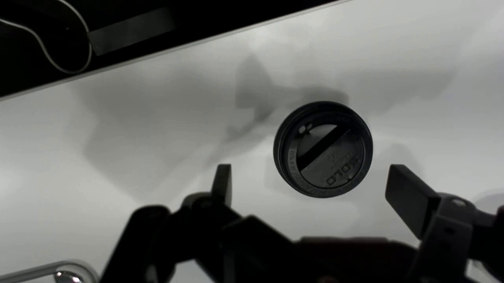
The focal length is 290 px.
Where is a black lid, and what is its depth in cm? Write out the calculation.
Location: (323, 146)
Edge pixels: (273, 149), (372, 149)
Span in the image = 372 - 273 = 99 px
Physical span: about 7.4 cm
Depth = focal length * physical span / span in the image = 290 * 7.4 / 99 = 21.7 cm
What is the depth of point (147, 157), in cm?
22.1
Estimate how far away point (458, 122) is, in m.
0.24
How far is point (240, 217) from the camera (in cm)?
10.0
